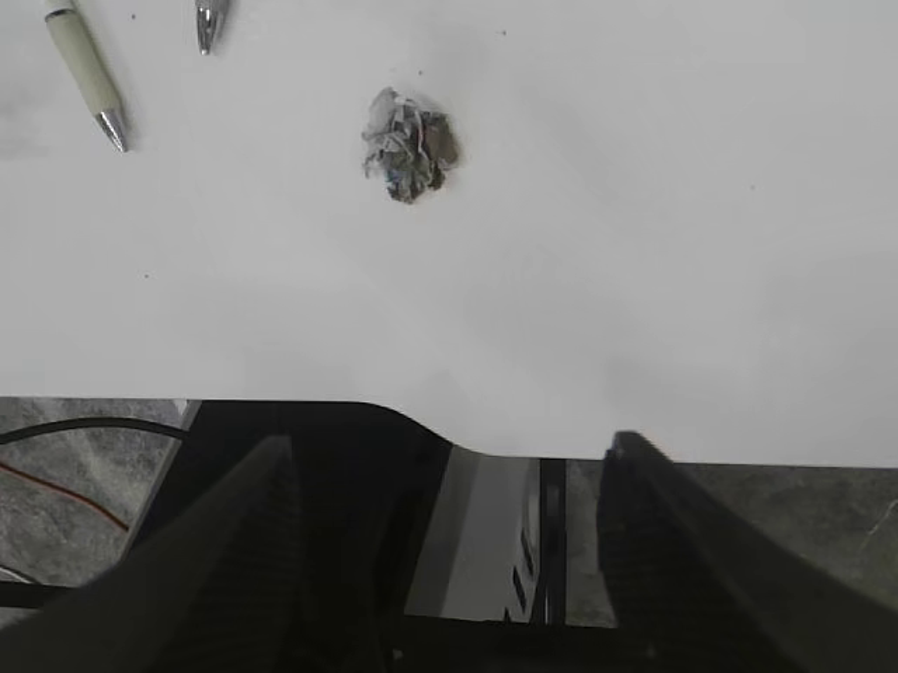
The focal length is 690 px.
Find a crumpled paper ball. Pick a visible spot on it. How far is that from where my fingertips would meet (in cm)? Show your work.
Where the fingertips would meet: pixel (445, 454), depth ≈ 12.1 cm
Crumpled paper ball: pixel (409, 147), depth ≈ 24.6 cm
Ahead = object depth - fingertip depth = 24.6 - 12.1 = 12.5 cm
Right of the fingertips ≈ -1.4 cm
Down from the fingertips ≈ -8.3 cm
Total distance = sqrt(ahead^2 + right^2 + down^2) = sqrt(12.5^2 + (-1.4)^2 + (-8.3)^2) = 15.1 cm
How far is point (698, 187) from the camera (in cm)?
25.7
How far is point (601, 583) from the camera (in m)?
1.157
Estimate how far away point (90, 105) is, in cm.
27.3
